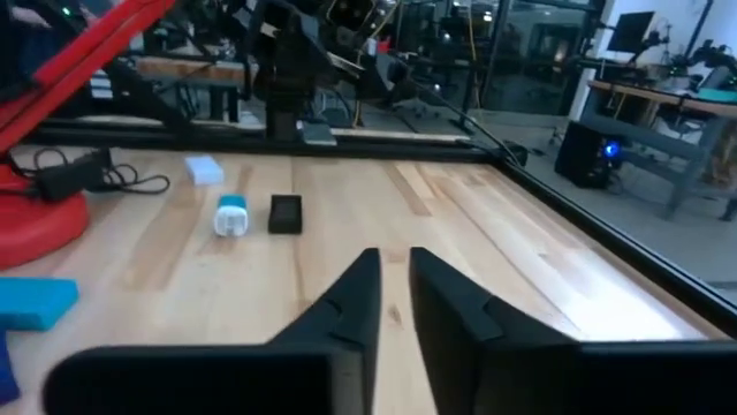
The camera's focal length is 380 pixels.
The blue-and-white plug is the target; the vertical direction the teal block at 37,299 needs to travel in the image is up.
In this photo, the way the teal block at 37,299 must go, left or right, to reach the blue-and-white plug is right.
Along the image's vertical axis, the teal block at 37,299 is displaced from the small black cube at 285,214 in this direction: down.
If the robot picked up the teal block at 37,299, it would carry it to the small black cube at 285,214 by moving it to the right in the frame.
